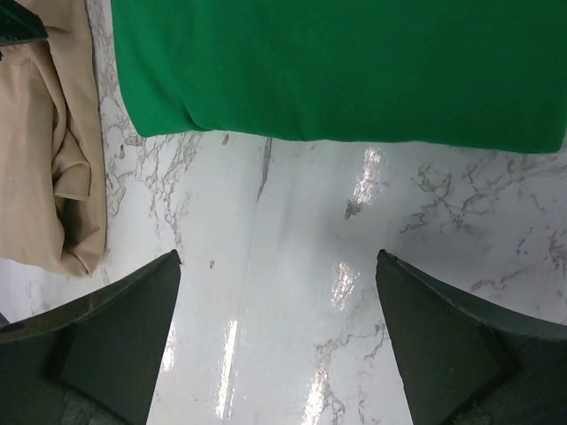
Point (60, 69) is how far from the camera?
9.8 in
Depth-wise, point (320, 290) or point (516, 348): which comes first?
point (516, 348)
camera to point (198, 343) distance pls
9.4 in
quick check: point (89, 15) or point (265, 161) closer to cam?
point (265, 161)
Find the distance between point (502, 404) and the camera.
2.6 in
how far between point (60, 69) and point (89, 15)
1.8 in
